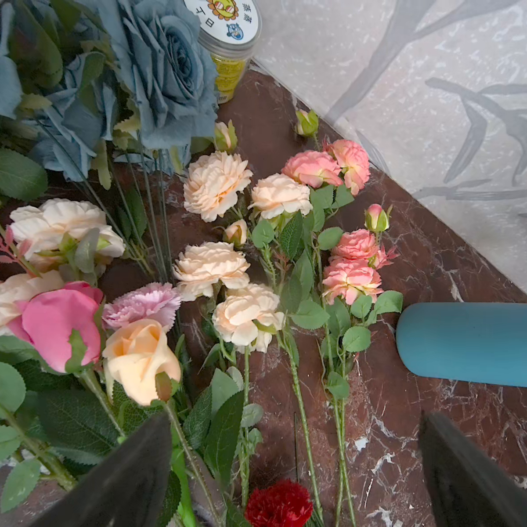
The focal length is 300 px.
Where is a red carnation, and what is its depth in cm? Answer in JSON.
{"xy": [280, 506], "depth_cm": 27.2}
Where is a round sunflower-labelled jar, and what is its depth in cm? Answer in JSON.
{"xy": [231, 19], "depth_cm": 29.4}
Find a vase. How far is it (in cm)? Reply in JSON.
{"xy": [512, 344], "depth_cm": 30.4}
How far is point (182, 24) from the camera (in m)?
0.20
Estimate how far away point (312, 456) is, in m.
0.35
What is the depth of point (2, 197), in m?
0.23
